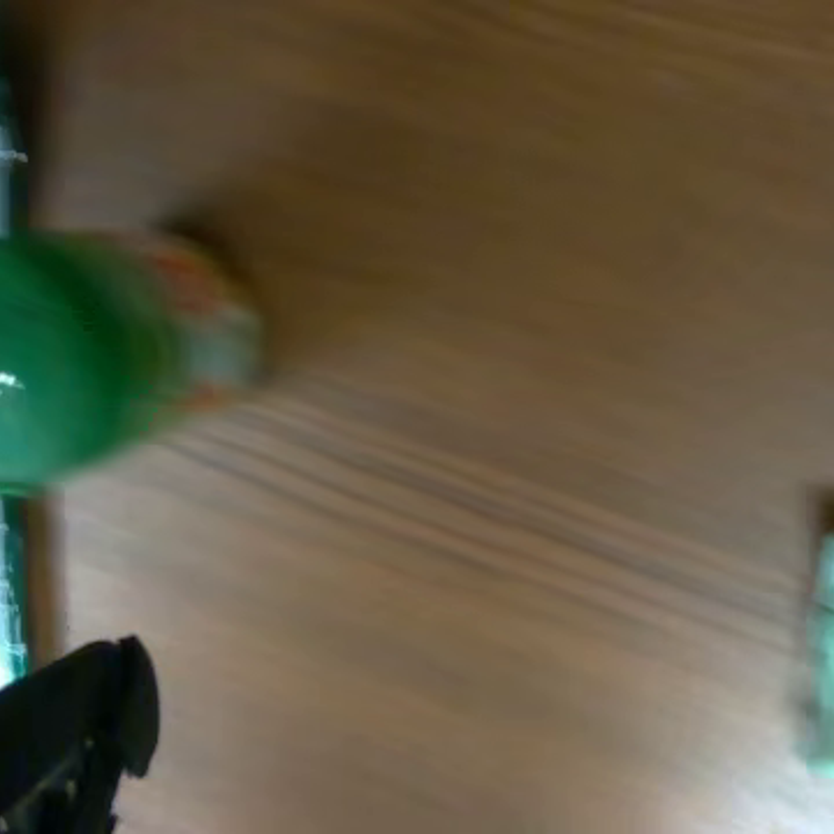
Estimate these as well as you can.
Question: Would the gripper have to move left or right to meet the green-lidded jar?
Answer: left

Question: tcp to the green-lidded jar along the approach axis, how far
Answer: ~3.9 inches

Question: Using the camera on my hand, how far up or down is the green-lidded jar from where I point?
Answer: up: 0.5 inches

